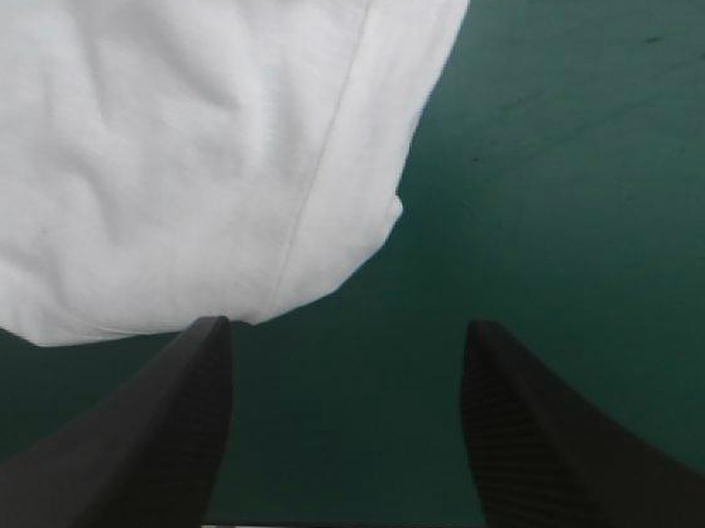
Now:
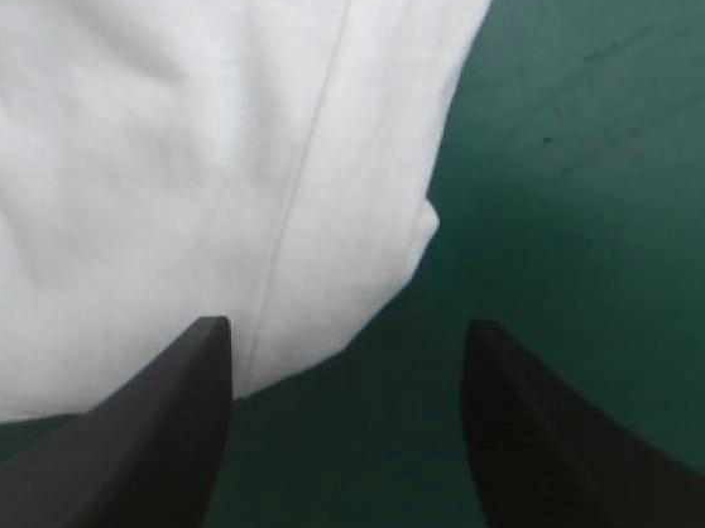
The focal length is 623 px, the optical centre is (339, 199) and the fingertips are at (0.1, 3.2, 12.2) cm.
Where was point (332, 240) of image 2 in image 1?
[335, 215]
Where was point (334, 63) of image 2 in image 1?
[340, 103]
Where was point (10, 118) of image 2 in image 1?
[109, 127]
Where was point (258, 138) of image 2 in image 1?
[285, 148]
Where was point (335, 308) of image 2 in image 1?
[334, 260]
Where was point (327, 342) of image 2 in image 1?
[327, 284]
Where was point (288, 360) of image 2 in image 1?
[300, 294]
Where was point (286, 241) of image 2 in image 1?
[304, 215]
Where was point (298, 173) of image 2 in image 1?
[314, 171]
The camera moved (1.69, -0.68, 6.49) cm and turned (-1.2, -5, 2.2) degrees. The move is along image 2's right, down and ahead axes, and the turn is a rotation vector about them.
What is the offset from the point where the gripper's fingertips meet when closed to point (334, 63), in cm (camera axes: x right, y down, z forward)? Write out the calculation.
In image 1: (340, 103)
Lens distortion: small
With the camera's turn undone = (340, 103) rotated by (1.2, 5, -2.2) degrees = (391, 88)
Parallax in x = 391 − 334 = 57 px
Pixels from centre = 391 − 339 = 52 px
Depth = (focal length × move right − pixels from centre × move ahead) / parallax = (623 × 1.69 − 52 × 6.49) / 57 = (1052.87 − 337.48) / 57 = 715.39 / 57 = 12.6 cm
Right of the camera = (x − centre x) × depth / focal length = (334 − 339) × 12.6 / 623 = -0.1 cm
Down from the camera = (y − centre y) × depth / focal length = (63 − 199) × 12.6 / 623 = -2.8 cm
Offset = (right, down, depth) − fingertips = (-0.1, -2.8, 12.6) − (0.1, 3.2, 12.2) = (-0.2, -6.0, 0.4) cm
Would closing now pinch that exact spot? no
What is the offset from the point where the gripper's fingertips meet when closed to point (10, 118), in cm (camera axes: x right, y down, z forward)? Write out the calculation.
In image 1: (109, 127)
Lens distortion: small
With the camera's turn undone = (109, 127) rotated by (1.2, 5, -2.2) degrees = (166, 124)
Parallax in x = 166 − 10 = 156 px
Pixels from centre = 166 − 339 = -173 px
Depth = (focal length × move right − pixels from centre × move ahead) / parallax = (623 × 1.69 − (-173) × 6.49) / 156 = (1052.87 − (-1122.77)) / 156 = 2175.64 / 156 = 13.9 cm
Right of the camera = (x − centre x) × depth / focal length = (10 − 339) × 13.9 / 623 = -7.3 cm
Down from the camera = (y − centre y) × depth / focal length = (118 − 199) × 13.9 / 623 = -1.8 cm
Offset = (right, down, depth) − fingertips = (-7.3, -1.8, 13.9) − (0.1, 3.2, 12.2) = (-7.4, -5.0, 1.7) cm
Would closing now pinch that exact spot? no
